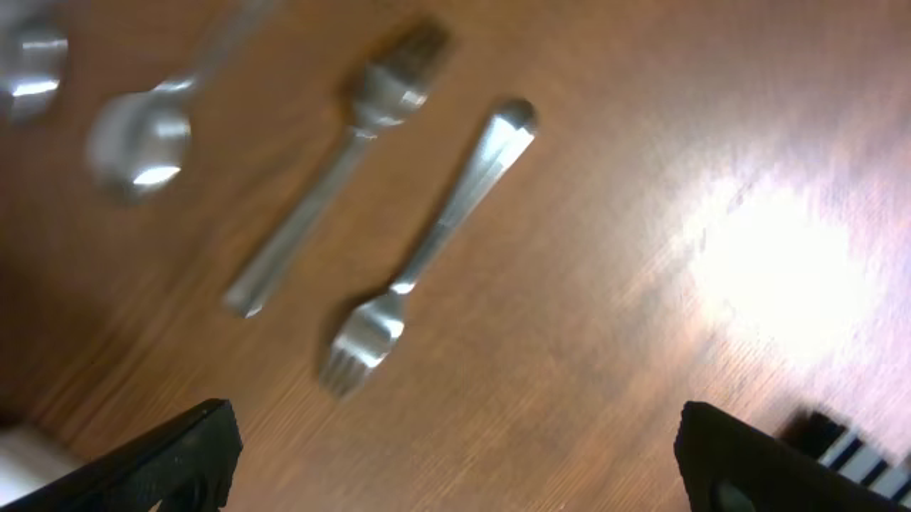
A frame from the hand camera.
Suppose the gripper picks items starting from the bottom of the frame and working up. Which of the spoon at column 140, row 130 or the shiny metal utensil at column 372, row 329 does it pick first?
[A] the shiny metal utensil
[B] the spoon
[A]
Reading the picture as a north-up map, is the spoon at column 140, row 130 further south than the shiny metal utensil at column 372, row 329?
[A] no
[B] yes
[A]
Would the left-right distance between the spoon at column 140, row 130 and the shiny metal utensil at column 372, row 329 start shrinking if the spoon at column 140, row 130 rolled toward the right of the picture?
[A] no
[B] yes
[B]
